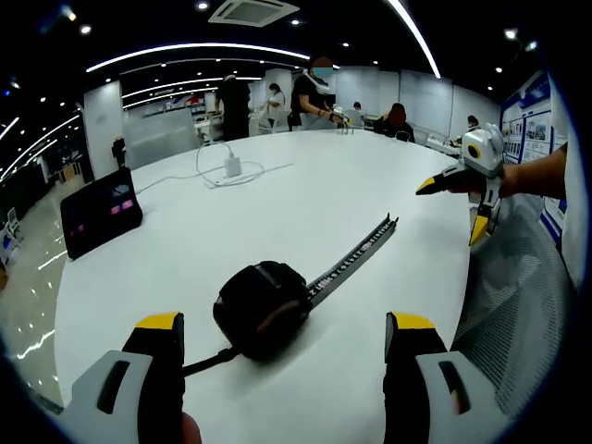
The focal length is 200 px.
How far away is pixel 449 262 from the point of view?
26.0 centimetres

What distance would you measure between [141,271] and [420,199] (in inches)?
26.10

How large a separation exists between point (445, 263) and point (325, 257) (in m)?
0.22

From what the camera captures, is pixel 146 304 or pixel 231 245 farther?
pixel 231 245

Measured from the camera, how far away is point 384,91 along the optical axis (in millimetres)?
4560

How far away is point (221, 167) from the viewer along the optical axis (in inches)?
25.03

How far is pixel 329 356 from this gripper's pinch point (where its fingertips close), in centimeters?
9.9

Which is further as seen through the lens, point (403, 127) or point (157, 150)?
point (403, 127)

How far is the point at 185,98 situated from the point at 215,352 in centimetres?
707.2

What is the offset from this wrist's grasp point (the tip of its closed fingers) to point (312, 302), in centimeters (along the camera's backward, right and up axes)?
(-9.8, 2.1, -3.1)

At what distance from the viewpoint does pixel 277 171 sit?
590 millimetres

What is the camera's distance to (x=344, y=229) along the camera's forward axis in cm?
34.4

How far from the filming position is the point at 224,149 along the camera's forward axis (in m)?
0.89

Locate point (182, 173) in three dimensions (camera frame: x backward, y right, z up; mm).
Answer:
(-618, -392, 185)

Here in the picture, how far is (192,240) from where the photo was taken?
0.32m

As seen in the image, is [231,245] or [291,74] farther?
[291,74]

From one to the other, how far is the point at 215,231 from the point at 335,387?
0.30 m

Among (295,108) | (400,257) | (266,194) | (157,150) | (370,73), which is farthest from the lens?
(370,73)

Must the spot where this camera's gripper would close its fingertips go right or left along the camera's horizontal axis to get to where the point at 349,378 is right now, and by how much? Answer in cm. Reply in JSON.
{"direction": "right", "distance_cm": 5.4}

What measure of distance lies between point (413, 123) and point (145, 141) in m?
6.18

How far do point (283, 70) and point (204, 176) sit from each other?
643.9 cm

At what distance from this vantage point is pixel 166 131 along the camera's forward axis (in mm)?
877

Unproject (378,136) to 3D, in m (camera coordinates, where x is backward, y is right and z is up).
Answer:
(-1.502, 0.788, 0.786)

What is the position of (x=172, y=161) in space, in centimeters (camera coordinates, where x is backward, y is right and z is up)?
(-78.1, -56.5, 30.1)

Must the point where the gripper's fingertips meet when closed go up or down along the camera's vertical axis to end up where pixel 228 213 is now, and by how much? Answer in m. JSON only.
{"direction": "up", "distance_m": 0.081}

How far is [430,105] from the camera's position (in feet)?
11.95

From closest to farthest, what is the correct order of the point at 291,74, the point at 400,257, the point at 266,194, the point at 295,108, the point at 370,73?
the point at 400,257 → the point at 266,194 → the point at 295,108 → the point at 370,73 → the point at 291,74
